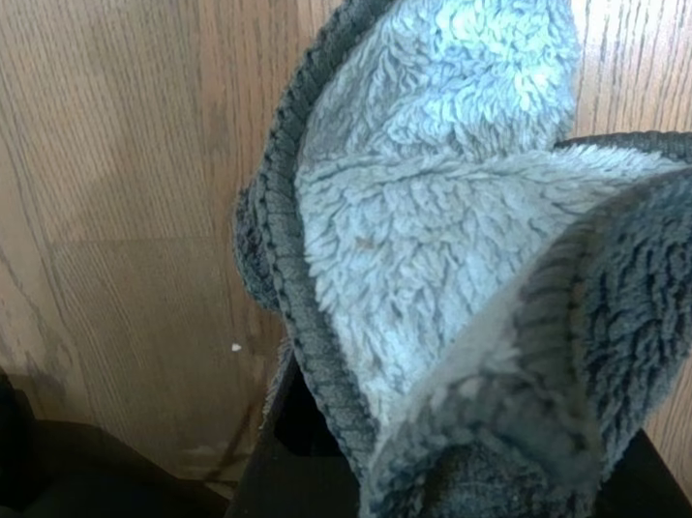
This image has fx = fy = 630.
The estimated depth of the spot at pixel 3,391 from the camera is 52.7 cm.
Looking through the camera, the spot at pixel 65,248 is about 50.8 cm away.
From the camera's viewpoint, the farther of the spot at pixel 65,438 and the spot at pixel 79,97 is the spot at pixel 65,438.
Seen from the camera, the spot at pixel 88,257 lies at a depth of 51.0 cm.
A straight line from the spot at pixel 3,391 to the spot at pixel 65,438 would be 7.3 cm long.
